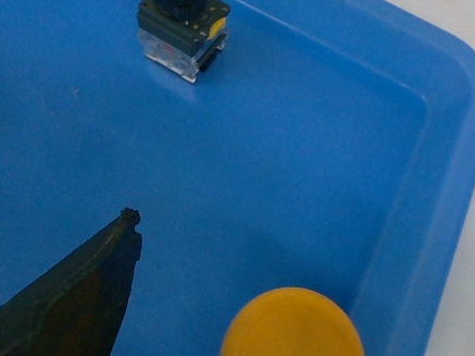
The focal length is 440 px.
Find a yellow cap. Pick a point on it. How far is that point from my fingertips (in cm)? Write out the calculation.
Where the fingertips would meet: at (314, 233), depth ≈ 10.1 cm
Yellow cap: at (292, 336), depth ≈ 11.5 cm
Forward = object depth - fingertip depth = 11.5 - 10.1 = 1.4 cm
Right of the fingertips ≈ -0.4 cm
Down from the fingertips ≈ 3.0 cm
Distance = √(forward² + right² + down²) = √(1.4² + (-0.4)² + 3.0²) = 3.3 cm
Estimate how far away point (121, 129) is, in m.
0.211
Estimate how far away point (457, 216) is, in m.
0.185
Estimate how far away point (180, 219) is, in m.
0.196
